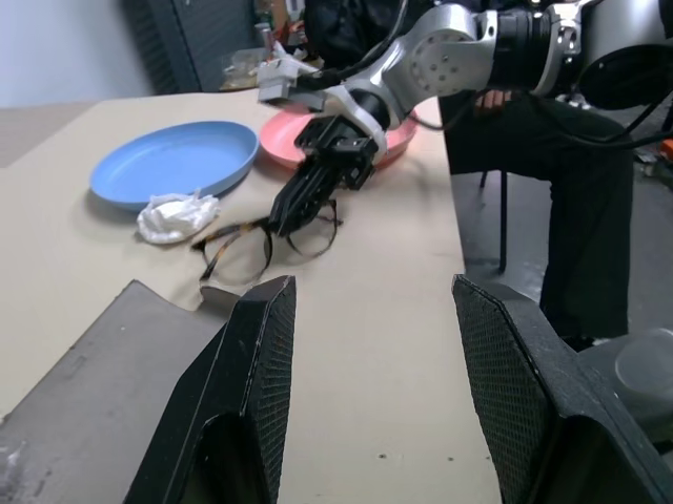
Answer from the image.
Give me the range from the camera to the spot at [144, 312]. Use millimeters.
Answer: 318 millimeters
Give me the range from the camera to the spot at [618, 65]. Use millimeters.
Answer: 291 millimeters
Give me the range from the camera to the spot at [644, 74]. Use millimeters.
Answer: 292 millimeters
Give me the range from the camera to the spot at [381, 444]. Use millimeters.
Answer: 221 millimeters
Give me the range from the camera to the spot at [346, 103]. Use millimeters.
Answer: 327 millimeters
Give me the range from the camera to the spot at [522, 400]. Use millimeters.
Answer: 66 millimeters
